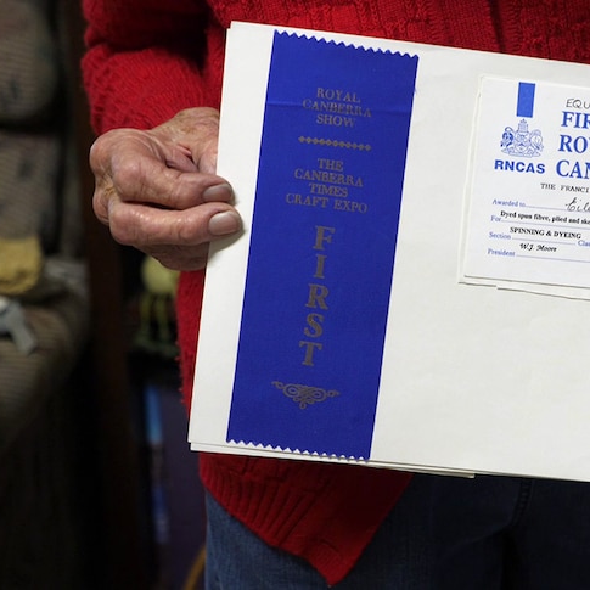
What's the z-distance of the blue jeans from the camera?
Answer:
87.0 centimeters
Estimate how far from the lens pixel [438, 232] is.
Answer:
75.7 centimeters
how far away is the award certificate card from the camera in this shot
Answer:
75.9 centimeters
What's the camera depth reading for the blue prize ribbon located at [322, 248]?
Answer:
76.0 centimeters
